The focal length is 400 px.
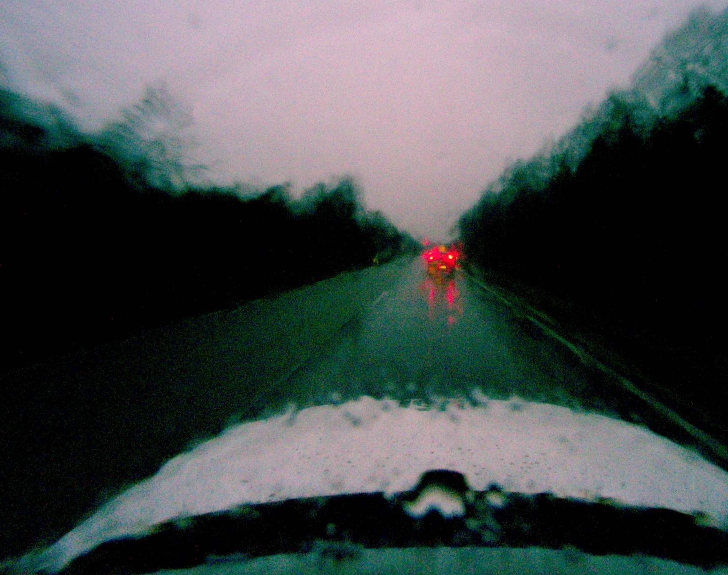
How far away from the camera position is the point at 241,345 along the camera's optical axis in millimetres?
7071

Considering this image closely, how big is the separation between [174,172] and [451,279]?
1516 centimetres

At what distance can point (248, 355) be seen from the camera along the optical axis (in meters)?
6.55

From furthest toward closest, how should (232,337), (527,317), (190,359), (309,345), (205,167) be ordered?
(205,167) → (527,317) → (232,337) → (309,345) → (190,359)

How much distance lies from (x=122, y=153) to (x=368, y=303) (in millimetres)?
9908

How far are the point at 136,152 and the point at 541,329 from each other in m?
14.6

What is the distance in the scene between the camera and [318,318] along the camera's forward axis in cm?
952

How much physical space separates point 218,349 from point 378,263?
40609 mm

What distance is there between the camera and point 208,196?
72.6 feet

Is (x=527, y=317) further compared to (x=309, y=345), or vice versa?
(x=527, y=317)

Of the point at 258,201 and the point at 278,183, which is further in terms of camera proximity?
the point at 278,183

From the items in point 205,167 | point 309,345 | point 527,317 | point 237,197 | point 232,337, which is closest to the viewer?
point 309,345

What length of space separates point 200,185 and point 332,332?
17.1 m

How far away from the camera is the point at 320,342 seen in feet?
23.1

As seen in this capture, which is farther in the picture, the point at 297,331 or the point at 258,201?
the point at 258,201

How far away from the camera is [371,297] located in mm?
12932

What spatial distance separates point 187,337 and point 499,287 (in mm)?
11975

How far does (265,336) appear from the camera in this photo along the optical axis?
25.9 ft

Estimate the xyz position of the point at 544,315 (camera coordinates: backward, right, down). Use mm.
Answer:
(-8862, 4161, 669)

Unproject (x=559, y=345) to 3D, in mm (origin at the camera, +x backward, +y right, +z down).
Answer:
(-6248, 3186, 946)

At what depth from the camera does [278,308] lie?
11.2m

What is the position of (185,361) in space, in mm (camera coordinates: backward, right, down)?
(-6349, -2505, 1019)

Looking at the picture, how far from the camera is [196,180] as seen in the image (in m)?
21.3
